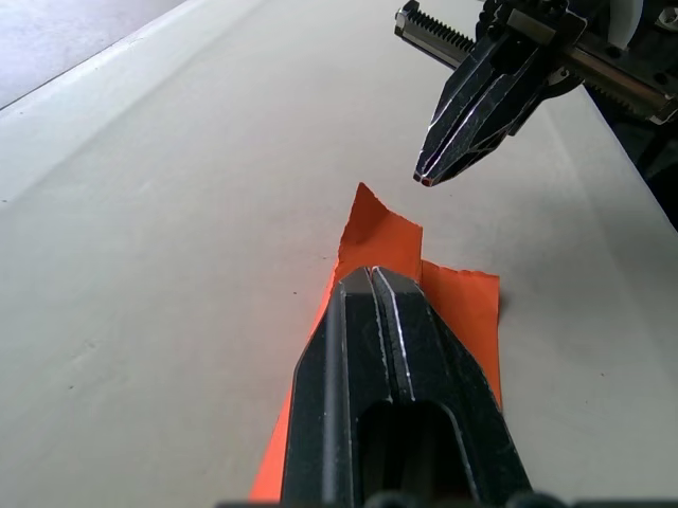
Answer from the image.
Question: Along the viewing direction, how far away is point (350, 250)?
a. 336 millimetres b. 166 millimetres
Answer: b

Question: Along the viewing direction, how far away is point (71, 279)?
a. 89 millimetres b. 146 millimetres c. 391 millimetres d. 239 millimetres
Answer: b

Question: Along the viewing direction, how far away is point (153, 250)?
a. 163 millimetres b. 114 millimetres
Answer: a

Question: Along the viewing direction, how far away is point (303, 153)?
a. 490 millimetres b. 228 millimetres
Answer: b

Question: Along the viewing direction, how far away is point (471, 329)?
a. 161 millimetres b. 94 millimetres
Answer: a

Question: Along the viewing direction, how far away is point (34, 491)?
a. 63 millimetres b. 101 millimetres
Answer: b

